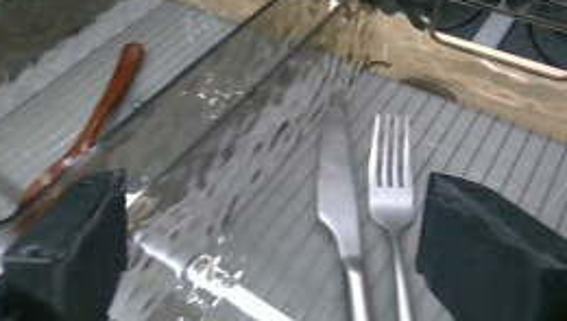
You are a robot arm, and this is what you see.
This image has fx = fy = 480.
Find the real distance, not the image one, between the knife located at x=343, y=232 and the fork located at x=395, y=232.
0.027m

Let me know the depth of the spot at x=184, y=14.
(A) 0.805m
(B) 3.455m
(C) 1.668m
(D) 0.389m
D

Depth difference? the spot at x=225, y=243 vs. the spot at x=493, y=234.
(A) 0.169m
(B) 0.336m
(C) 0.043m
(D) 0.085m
A

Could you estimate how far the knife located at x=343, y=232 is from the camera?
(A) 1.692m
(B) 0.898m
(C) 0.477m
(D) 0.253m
D

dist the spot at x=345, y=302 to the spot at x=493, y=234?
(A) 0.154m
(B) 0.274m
A

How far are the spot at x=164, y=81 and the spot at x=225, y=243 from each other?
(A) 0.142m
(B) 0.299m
A

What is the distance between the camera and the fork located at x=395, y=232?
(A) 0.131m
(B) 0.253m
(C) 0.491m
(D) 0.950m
B

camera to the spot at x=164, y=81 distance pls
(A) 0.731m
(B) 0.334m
B

